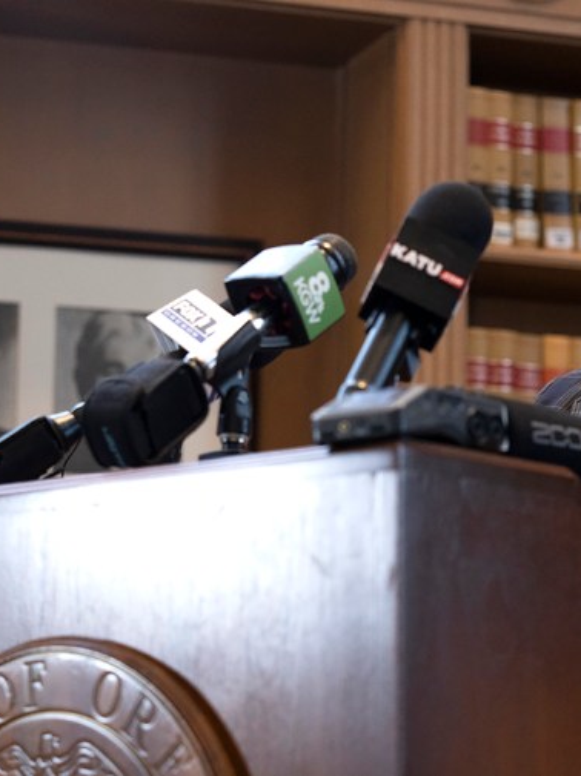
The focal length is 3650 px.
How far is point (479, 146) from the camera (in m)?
6.719
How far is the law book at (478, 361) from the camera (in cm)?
672.3
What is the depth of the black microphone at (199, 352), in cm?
227.5
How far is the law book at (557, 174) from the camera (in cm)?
684.8
